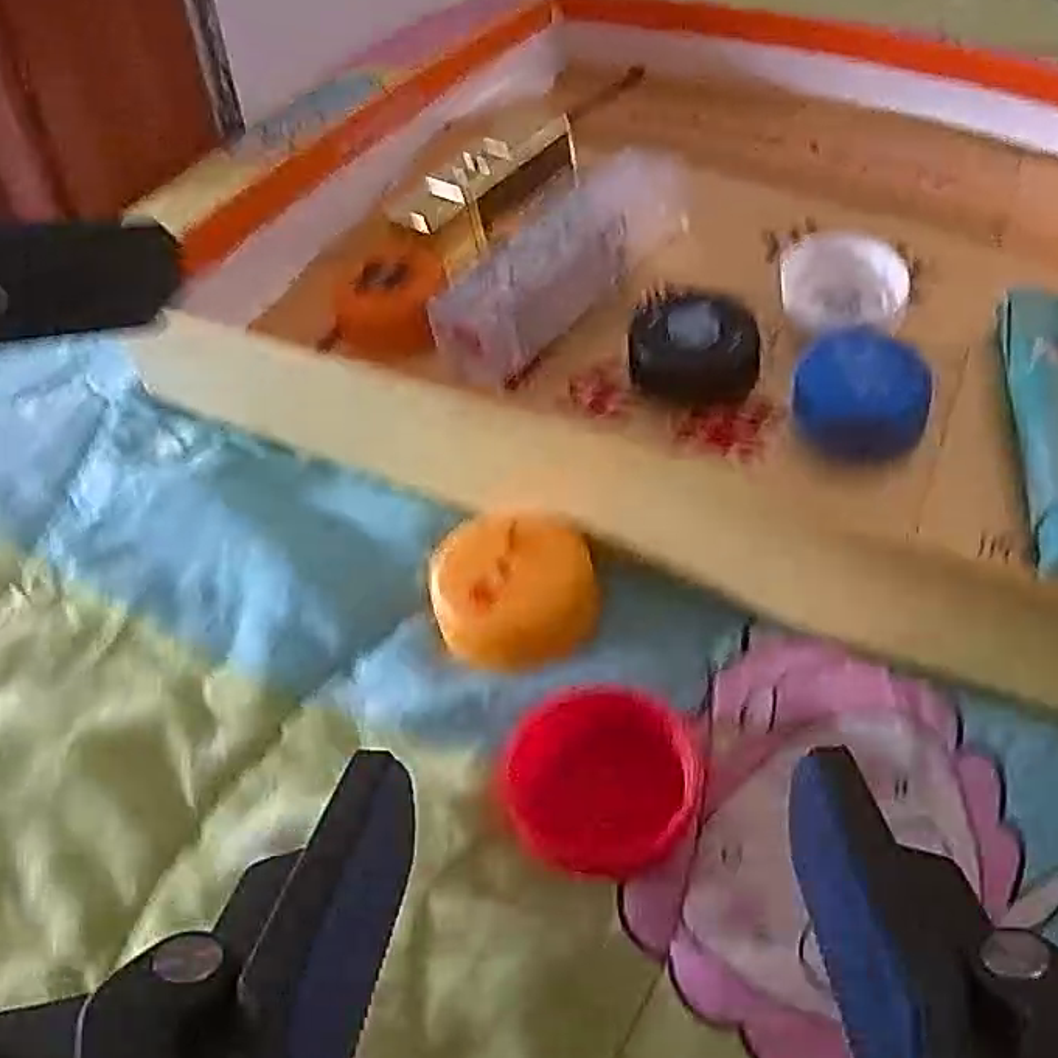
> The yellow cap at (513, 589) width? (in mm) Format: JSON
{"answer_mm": 30}
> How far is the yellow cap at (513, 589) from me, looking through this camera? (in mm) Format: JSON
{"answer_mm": 164}
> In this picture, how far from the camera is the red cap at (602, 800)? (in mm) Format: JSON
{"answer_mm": 144}
